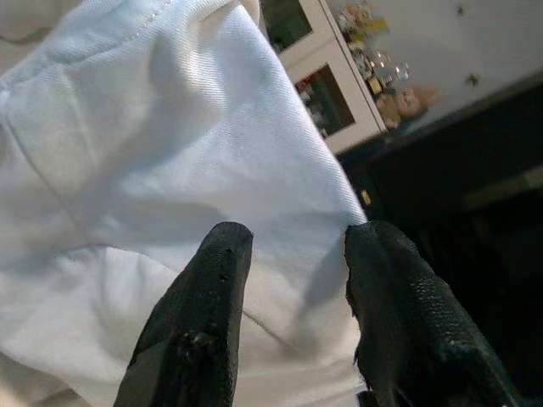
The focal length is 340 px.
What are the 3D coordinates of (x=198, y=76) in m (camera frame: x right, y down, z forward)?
(-0.023, -0.039, 0.107)

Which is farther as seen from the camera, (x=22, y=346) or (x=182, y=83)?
(x=22, y=346)

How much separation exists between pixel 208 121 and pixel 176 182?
25 millimetres

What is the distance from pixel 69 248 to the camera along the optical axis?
159 mm

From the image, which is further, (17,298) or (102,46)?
(17,298)

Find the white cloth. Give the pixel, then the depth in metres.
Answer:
(170,153), 0.122 metres

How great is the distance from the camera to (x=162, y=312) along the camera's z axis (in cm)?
6.6

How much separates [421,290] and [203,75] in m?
0.087

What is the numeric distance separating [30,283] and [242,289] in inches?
5.28

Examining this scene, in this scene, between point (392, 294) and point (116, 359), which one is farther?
point (116, 359)

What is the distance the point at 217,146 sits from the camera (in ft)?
0.378

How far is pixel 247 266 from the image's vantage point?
0.295 feet

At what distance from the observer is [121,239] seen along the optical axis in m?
0.147

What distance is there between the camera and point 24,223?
0.500 feet

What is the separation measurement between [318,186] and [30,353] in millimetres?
145

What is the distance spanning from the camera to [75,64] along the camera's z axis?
0.116 metres

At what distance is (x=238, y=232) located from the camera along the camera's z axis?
0.090 metres

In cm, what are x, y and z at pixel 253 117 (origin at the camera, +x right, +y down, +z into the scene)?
(-0.6, -2.6, 10.9)
